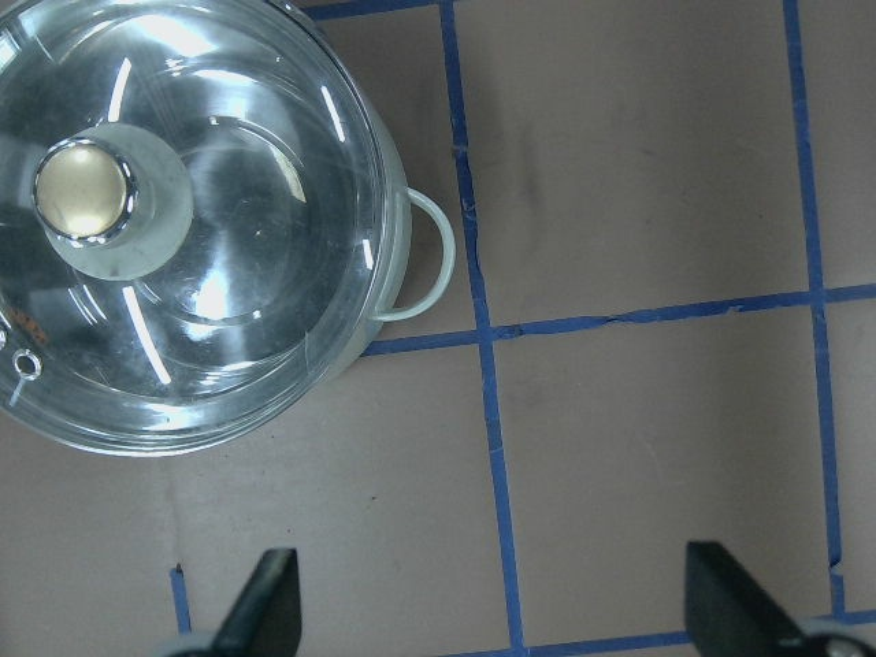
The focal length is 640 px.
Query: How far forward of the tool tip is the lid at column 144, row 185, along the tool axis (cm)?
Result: 12.1 cm.
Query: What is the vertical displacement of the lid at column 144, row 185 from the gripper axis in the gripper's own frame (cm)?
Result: Up: 10.6 cm.
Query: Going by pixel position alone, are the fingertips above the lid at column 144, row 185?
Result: No.
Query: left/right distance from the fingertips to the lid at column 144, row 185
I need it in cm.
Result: Left: 13.8 cm.
